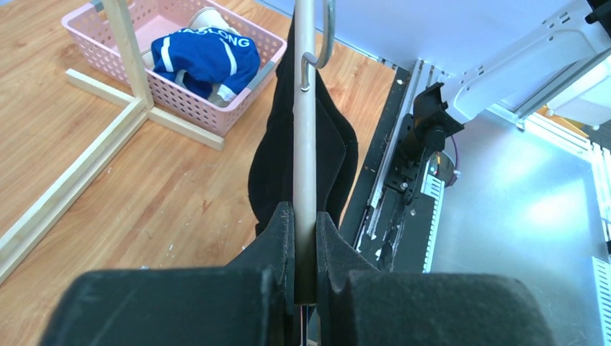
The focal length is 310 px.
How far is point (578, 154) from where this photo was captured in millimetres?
768

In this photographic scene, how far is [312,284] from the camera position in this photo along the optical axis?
0.383 feet

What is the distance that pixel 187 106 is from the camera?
487mm

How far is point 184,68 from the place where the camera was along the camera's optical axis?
47.8 centimetres

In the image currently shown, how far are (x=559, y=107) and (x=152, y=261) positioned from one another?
1997 millimetres

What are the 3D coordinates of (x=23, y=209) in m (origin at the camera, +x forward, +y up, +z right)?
(0.400, -0.043, -0.374)

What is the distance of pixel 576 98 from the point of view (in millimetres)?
1556

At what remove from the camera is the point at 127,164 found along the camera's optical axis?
464mm

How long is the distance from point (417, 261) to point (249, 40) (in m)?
0.489

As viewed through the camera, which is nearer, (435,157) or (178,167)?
(178,167)

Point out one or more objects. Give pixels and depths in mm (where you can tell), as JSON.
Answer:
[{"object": "hanger bar", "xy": [305, 130]}, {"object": "pink basket", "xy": [187, 108], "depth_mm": 493}]

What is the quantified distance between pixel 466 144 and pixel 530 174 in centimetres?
16.0

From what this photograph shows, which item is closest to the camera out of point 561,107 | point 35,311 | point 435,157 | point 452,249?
point 35,311

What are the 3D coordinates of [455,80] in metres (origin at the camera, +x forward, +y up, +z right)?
(0.478, 0.148, 0.224)

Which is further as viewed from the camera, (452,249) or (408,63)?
(408,63)

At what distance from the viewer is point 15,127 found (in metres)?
0.447

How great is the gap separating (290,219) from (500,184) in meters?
0.663

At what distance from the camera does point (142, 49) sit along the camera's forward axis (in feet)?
1.888
